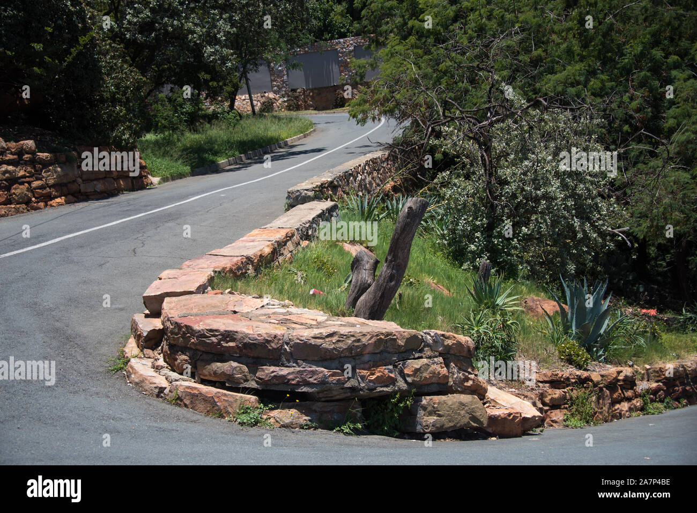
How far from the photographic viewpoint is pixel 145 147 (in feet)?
64.0

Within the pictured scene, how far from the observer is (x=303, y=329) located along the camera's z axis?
5156 mm

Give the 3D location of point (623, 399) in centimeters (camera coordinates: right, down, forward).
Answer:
(391, 202, 820)

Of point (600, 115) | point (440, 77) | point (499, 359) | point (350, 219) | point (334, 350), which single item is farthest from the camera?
point (440, 77)

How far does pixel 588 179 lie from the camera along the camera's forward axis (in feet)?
36.2

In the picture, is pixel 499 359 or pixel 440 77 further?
pixel 440 77

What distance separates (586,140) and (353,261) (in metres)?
7.00

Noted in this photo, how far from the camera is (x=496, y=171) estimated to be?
37.5ft

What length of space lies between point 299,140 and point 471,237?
53.2ft

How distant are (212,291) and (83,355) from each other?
1.44 m

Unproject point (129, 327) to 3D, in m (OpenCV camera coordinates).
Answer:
(-2.45, 0.80, 6.45)

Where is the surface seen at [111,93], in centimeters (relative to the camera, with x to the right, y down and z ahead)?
(-650, -448, 1585)

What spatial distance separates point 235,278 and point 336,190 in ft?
16.5

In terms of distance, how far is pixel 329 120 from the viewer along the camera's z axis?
109 ft

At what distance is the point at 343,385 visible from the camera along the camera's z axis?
5.12 m

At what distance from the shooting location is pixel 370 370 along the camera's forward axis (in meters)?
5.26

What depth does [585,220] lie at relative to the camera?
10.9 m

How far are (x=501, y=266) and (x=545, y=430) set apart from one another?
468cm

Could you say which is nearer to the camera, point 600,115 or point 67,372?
point 67,372

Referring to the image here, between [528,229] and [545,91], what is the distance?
437 centimetres

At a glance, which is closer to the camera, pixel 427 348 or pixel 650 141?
pixel 427 348

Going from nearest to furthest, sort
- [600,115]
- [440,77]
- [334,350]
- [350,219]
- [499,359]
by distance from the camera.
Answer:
[334,350]
[499,359]
[350,219]
[600,115]
[440,77]

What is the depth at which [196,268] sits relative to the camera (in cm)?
687
